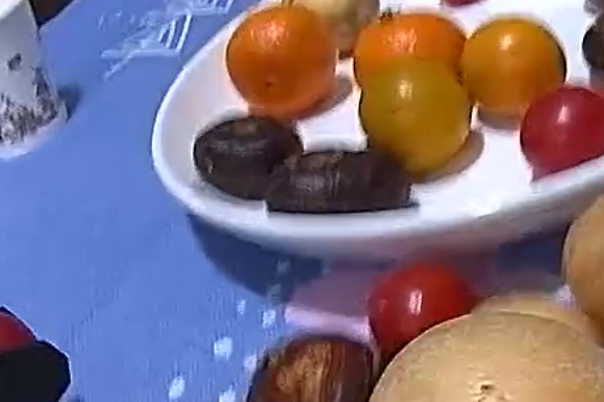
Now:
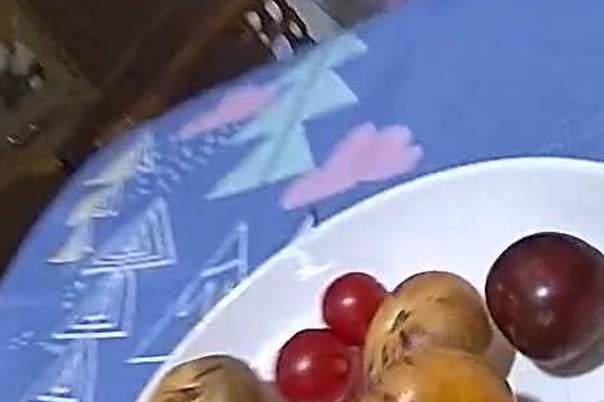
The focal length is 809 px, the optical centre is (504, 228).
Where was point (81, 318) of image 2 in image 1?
[179, 4]
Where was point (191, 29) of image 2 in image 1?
out of view
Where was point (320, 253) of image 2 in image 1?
out of view
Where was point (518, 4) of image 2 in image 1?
out of view
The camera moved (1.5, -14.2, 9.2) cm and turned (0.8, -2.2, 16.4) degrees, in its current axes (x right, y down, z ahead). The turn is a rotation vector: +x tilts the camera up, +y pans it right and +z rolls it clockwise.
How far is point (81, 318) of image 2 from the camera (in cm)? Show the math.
Same point in image 1: (179, 4)
Lens distortion: too large to triangulate
Depth by eye ≈ 45.6 cm
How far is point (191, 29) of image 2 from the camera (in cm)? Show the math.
Same point in image 1: out of view, so can't triangulate
Depth by eye ≈ 132.1 cm
